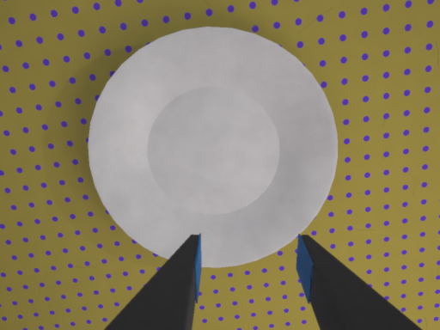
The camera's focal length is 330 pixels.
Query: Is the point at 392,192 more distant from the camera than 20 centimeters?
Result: yes
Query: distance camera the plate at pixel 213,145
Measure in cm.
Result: Around 28.0 centimeters.
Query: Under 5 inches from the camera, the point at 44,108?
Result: no
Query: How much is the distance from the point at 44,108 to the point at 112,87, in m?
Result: About 0.071 meters, straight-line.
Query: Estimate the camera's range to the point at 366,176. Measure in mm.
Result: Its depth is about 292 millimeters.
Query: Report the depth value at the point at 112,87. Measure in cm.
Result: About 24.7 centimeters from the camera.
